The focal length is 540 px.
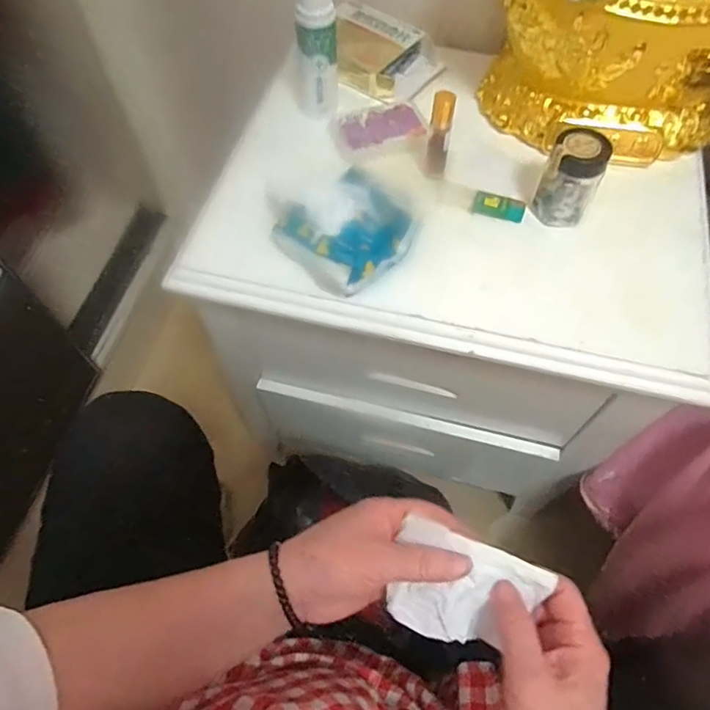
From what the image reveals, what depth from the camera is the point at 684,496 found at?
520 mm

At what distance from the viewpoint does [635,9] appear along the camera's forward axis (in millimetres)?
421

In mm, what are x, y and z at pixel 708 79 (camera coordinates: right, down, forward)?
(315, -245, 479)

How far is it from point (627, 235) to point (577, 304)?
8.3 cm

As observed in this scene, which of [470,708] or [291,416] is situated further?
[291,416]

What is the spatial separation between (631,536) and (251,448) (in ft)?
1.74

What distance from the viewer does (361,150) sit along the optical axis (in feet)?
1.73

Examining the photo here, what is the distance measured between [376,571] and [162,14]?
2.901 ft

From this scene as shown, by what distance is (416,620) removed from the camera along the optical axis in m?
0.36

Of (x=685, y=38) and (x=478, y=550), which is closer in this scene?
(x=478, y=550)

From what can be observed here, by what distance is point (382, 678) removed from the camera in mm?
494

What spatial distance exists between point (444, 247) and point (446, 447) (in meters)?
0.49

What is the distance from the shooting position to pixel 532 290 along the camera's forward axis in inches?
19.01

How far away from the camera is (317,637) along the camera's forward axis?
0.53m

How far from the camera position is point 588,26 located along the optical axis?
441mm

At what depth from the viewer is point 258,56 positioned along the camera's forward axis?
104.4 cm

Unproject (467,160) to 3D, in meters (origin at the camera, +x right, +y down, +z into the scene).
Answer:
(0.115, -0.200, 0.552)

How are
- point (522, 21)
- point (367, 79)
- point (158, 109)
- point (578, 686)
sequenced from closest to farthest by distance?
point (578, 686)
point (522, 21)
point (367, 79)
point (158, 109)

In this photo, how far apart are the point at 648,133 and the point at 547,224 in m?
0.14

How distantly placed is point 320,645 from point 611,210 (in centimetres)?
49.5

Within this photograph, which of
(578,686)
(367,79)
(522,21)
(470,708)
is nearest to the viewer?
(578,686)

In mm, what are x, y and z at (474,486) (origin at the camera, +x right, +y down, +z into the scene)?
(193, 212, 868)

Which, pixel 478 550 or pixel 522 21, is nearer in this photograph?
pixel 478 550
